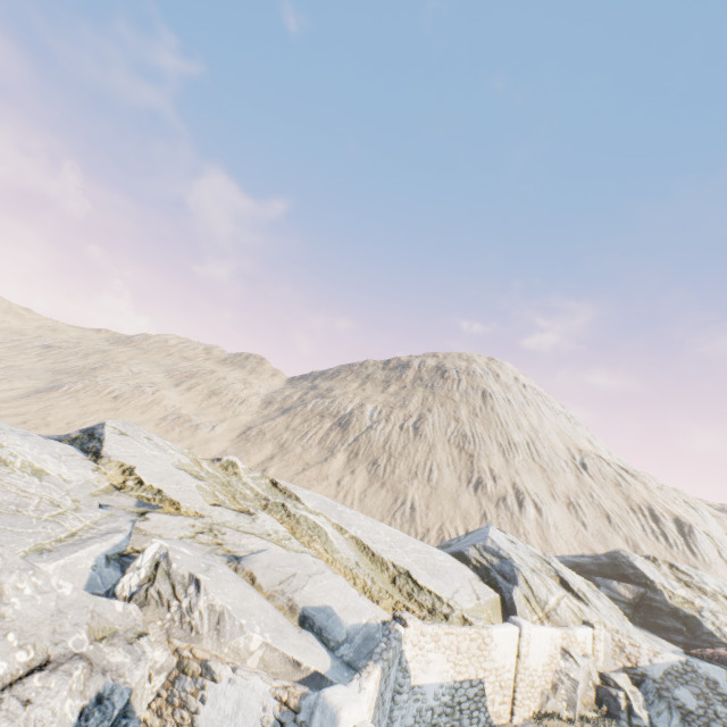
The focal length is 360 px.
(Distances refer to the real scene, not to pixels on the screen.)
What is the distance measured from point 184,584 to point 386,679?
5.74m

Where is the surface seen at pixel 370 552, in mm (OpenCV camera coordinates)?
(345, 8829, 16969)

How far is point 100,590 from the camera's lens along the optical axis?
29.2ft

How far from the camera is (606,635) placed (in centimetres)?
1767

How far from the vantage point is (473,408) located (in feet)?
243

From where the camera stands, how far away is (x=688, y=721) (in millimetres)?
16266

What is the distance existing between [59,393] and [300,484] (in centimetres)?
5071

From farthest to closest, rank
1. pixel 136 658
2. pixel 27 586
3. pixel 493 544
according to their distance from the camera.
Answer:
1. pixel 493 544
2. pixel 136 658
3. pixel 27 586

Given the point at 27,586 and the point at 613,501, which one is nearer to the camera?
the point at 27,586

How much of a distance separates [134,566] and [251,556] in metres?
3.79

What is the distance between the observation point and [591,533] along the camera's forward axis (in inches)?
1944

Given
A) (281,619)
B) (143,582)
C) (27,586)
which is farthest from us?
(281,619)

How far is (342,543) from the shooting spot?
16.4m

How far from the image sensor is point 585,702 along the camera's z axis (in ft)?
51.4

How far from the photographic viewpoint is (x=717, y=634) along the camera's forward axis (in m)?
24.4

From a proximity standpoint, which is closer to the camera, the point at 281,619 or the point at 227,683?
the point at 227,683

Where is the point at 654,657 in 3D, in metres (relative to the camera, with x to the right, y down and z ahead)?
(13.76, 13.87, 17.17)

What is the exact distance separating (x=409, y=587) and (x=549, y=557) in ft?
50.1

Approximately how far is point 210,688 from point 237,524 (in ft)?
24.9

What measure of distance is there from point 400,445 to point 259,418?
30.8m

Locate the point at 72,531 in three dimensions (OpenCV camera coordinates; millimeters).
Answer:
(-7922, 4555, 9883)

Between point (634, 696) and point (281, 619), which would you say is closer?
point (281, 619)

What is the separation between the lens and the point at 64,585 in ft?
20.5
